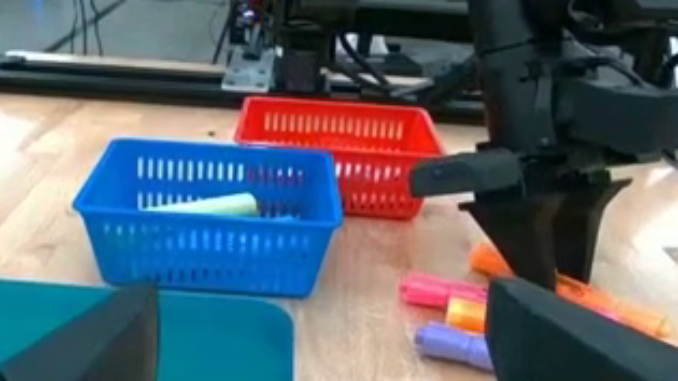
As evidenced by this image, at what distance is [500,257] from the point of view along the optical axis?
1.543 ft

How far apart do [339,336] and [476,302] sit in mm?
83

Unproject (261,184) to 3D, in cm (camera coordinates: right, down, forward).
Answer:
(-5.9, -0.5, 51.4)

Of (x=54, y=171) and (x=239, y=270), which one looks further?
(x=54, y=171)

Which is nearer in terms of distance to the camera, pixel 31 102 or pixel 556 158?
pixel 556 158

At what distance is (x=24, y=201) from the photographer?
50.7 cm

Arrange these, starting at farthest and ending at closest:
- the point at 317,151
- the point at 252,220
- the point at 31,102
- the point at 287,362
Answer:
the point at 31,102
the point at 317,151
the point at 252,220
the point at 287,362

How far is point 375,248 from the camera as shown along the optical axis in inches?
19.80

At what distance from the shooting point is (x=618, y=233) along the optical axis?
0.571m

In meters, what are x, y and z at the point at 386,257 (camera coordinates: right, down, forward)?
(0.031, 0.046, 0.491)

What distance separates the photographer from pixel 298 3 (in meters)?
0.685

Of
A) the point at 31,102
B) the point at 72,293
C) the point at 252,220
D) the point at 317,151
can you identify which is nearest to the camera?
the point at 72,293

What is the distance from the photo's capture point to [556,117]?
1.319 ft

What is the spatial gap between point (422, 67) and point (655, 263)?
433mm

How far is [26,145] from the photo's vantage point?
60.3 centimetres

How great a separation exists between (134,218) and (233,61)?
465mm

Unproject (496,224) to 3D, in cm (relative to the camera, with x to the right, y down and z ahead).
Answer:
(9.2, 2.1, 43.3)

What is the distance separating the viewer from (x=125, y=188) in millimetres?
496

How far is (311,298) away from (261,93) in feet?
1.182

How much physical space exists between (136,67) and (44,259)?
0.423m

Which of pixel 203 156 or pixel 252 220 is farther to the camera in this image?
pixel 203 156

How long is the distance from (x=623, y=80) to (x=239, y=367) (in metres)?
0.258

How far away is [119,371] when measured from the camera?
0.082 meters
